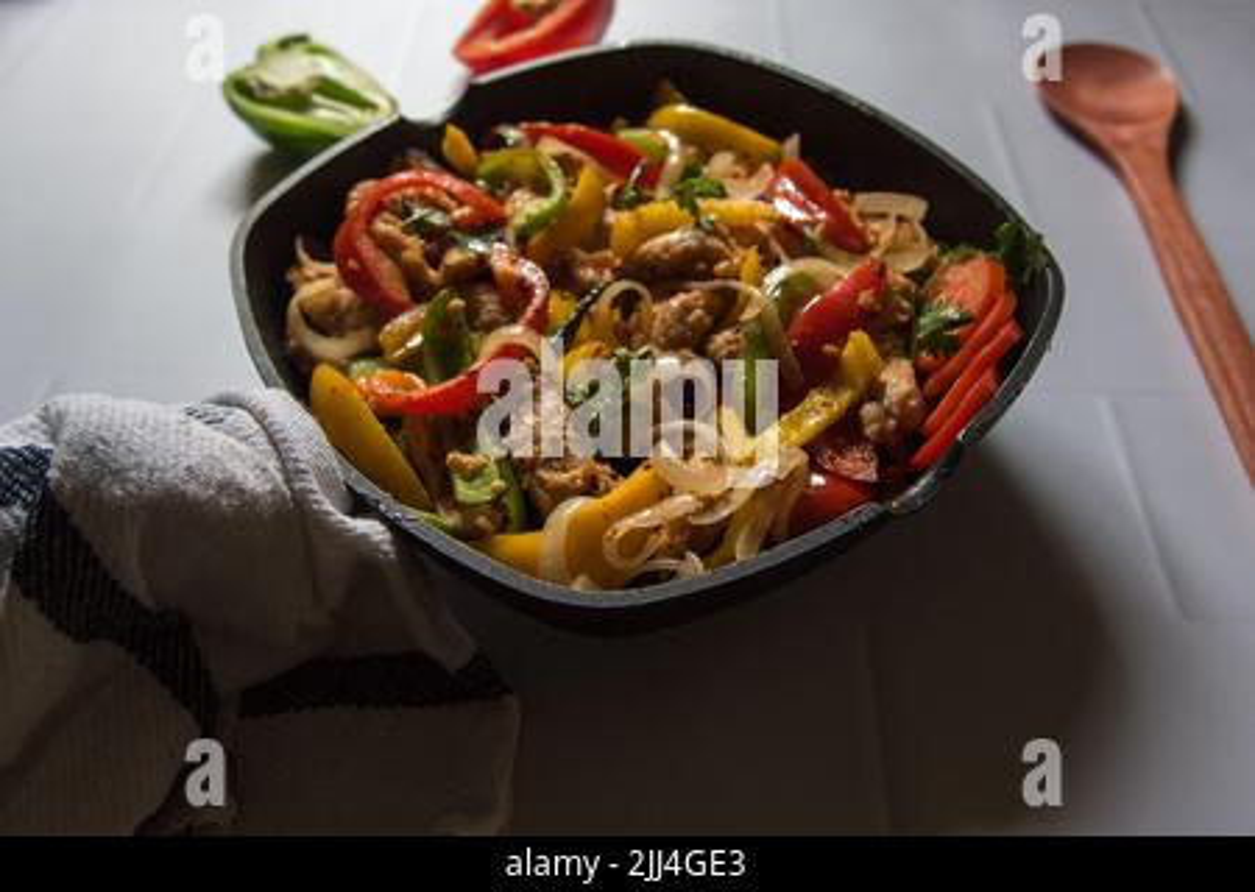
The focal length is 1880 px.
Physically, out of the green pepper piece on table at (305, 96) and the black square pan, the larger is the black square pan.
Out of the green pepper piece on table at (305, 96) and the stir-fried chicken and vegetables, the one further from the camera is the green pepper piece on table.
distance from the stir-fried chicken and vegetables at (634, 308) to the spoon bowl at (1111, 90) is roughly 263 millimetres
